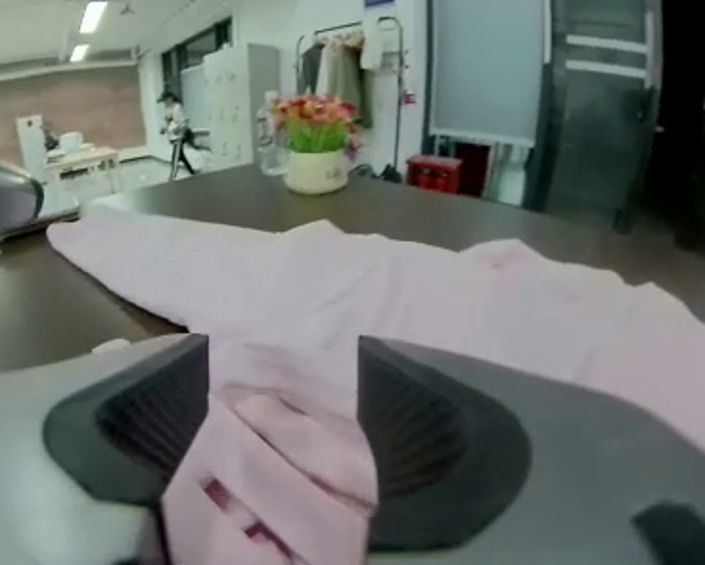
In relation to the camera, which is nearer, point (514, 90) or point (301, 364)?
point (301, 364)

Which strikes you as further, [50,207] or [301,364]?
[50,207]

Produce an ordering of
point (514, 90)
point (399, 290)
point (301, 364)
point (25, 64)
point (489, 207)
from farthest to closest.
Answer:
point (25, 64) → point (514, 90) → point (489, 207) → point (399, 290) → point (301, 364)

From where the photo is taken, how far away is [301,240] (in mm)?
339

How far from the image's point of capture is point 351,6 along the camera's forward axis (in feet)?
5.660

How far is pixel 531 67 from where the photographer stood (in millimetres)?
1650

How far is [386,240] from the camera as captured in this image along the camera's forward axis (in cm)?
35.4

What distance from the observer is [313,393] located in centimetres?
18.3

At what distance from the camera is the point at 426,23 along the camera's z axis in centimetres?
175.8

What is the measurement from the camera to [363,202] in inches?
19.83

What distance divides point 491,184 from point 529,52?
108.3cm

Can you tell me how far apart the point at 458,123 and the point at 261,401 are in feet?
8.547

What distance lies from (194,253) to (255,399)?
0.204m

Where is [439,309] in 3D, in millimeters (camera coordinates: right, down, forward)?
(76, 25, 265)

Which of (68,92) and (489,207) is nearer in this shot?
(489,207)

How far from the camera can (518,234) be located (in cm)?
41.8

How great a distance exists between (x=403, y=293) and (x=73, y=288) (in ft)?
1.111

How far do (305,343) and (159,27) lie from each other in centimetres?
628.7

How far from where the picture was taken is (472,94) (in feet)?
6.541

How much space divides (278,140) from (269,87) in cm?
261.0

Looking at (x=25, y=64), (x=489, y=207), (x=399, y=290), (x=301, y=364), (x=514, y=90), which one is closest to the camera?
(x=301, y=364)

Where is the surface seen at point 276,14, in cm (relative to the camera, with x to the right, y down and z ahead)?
(-65.8, -276.4, 209.1)

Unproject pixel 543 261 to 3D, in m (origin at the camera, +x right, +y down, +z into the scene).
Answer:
(0.228, -0.014, 0.334)
